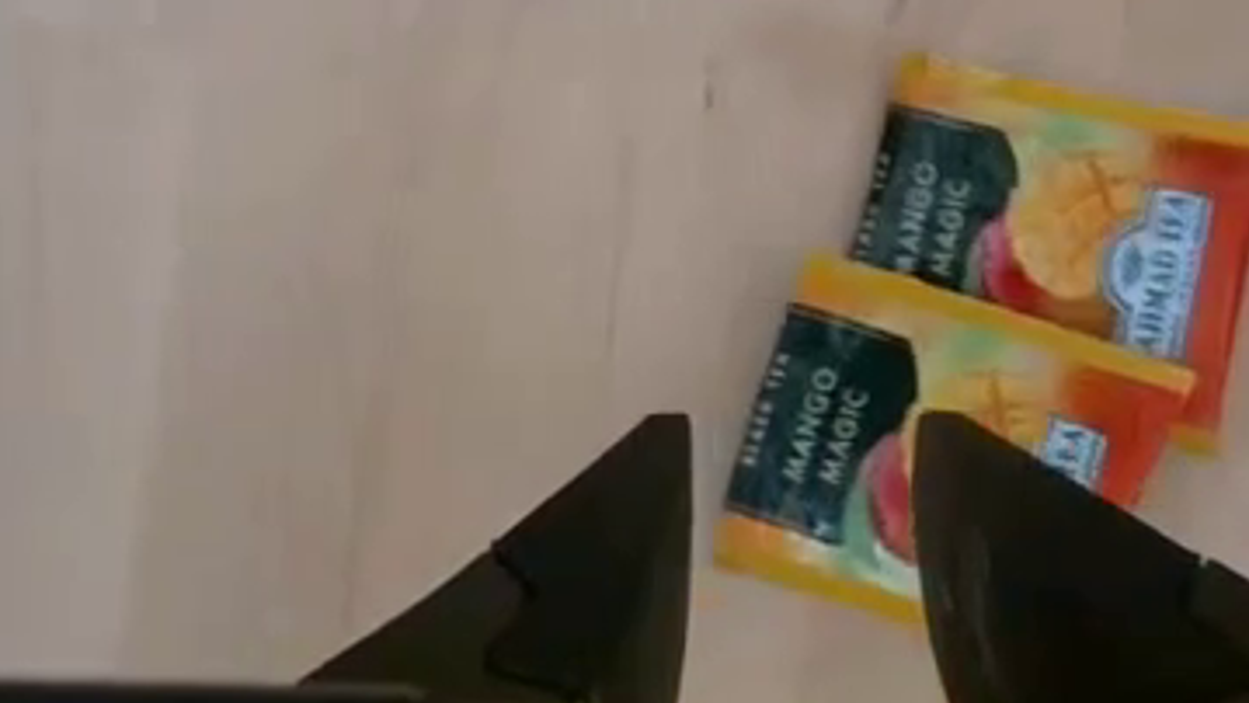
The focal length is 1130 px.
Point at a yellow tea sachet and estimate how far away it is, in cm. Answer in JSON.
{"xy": [1062, 203], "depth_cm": 21.4}
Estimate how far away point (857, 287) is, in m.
0.213
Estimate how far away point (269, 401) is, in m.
0.227
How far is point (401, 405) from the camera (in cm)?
22.5
